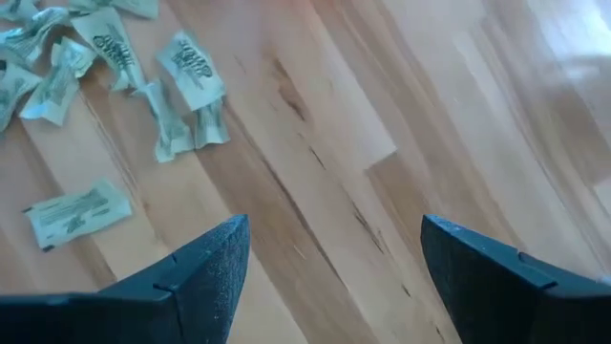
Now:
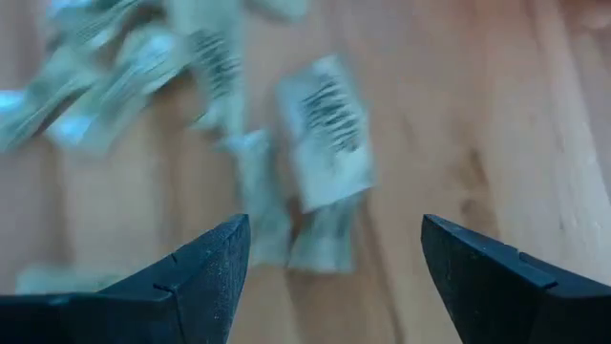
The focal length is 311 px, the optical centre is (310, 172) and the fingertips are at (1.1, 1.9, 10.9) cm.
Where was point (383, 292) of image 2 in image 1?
[253, 148]
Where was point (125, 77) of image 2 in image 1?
[60, 73]
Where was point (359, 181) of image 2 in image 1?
[218, 91]
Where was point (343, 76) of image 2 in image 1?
[190, 39]
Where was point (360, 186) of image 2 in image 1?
[220, 94]
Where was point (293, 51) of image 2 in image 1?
[158, 33]
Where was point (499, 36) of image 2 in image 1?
out of view
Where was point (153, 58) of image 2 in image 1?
[73, 58]
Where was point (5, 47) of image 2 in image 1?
out of view
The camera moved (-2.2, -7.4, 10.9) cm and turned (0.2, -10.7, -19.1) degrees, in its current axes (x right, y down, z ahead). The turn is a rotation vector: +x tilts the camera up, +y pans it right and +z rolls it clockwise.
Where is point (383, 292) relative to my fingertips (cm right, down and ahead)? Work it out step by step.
In image 1: (253, 148)
Lens distortion: small
With the camera's turn undone = (253, 148) rotated by (-0.2, 10.7, 19.1) degrees = (321, 142)
Disparity in y = 142 - 292 = -150 px
Pixels from centre = 142 - 172 = -30 px
Depth = (focal length · move down - pixels from centre · move ahead) / disparity = (311 · (-7.4) - (-30) · 10.9) / (-150) = (-2301.4 - (-327)) / (-150) = -1974.4 / (-150) = 13.2 cm
Right of the camera = (x - centre x) · depth / focal length = (383 - 310) · 13.2 / 311 = 3.1 cm
Down from the camera = (y - centre y) · depth / focal length = (292 - 172) · 13.2 / 311 = 5.1 cm
Offset = (right, down, depth) - fingertips = (3.1, 5.1, 13.2) - (1.1, 1.9, 10.9) = (2.0, 3.2, 2.3) cm
Between the fingers? no
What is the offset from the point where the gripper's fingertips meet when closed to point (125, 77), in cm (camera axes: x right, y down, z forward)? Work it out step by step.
In image 1: (60, 73)
Lens distortion: small
With the camera's turn undone = (60, 73) rotated by (-0.2, 10.7, 19.1) degrees = (182, 26)
Disparity in x = 182 - 125 = 57 px
Pixels from centre = 182 - 310 = -128 px
Depth = (focal length · move right - pixels from centre · move ahead) / disparity = (311 · (-2.2) - (-128) · 10.9) / 57 = (-684.2 - (-1395.2)) / 57 = 711 / 57 = 12.5 cm
Right of the camera = (x - centre x) · depth / focal length = (125 - 310) · 12.5 / 311 = -7.4 cm
Down from the camera = (y - centre y) · depth / focal length = (77 - 172) · 12.5 / 311 = -3.8 cm
Offset = (right, down, depth) - fingertips = (-7.4, -3.8, 12.5) - (1.1, 1.9, 10.9) = (-8.5, -5.7, 1.6) cm
Between the fingers? no
